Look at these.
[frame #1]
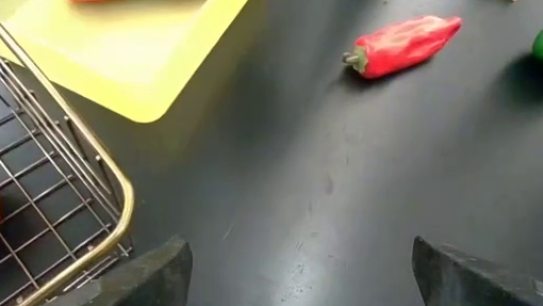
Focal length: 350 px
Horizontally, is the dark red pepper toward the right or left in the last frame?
right

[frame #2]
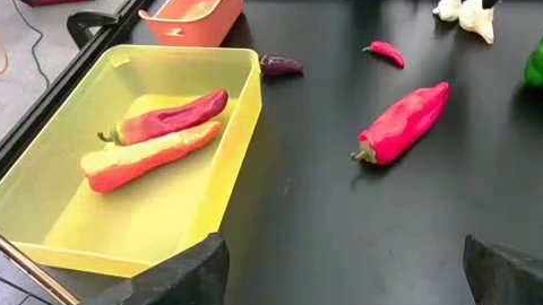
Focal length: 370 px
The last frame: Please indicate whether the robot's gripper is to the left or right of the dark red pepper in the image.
left

